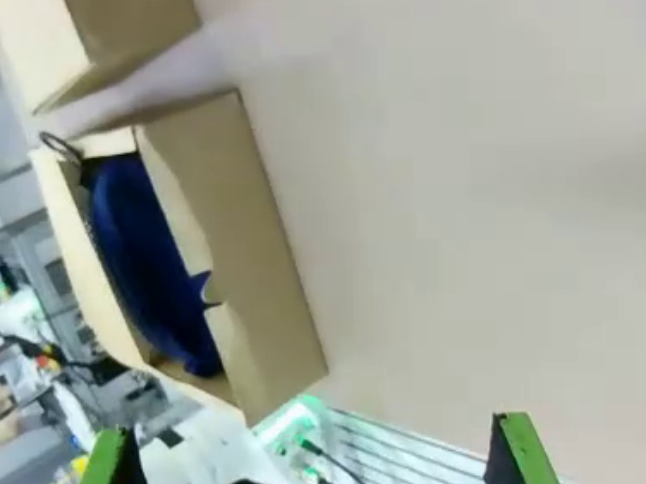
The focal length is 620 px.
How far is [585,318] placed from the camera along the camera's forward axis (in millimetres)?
295

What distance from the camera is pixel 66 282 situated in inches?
91.32

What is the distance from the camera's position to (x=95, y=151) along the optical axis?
0.440m

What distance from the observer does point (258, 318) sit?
450 mm

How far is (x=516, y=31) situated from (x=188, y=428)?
2.317ft

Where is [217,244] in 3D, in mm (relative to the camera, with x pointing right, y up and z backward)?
(-72, -1, -421)

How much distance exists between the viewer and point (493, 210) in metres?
0.312

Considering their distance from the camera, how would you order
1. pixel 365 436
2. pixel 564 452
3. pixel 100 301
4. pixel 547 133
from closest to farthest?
1. pixel 547 133
2. pixel 564 452
3. pixel 100 301
4. pixel 365 436

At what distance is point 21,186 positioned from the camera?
3227 millimetres

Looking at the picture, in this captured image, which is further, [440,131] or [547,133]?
[440,131]

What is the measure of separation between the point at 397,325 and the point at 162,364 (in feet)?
0.912

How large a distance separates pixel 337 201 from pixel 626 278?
0.631 ft

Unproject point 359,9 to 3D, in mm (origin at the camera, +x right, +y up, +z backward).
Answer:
(21, 123, -316)

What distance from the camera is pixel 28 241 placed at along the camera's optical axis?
85.15 inches

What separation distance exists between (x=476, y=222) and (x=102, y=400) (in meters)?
2.537

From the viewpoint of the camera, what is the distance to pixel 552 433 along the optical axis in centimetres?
34.4

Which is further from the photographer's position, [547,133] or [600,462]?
[600,462]

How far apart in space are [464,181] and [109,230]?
0.299 meters

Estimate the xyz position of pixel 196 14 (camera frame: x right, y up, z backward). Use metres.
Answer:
(-0.087, 0.162, -0.418)

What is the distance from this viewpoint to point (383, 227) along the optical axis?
38.0 cm

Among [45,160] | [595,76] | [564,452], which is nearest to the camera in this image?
[595,76]

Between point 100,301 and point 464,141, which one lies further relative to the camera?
point 100,301

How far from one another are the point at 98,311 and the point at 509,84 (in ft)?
1.718
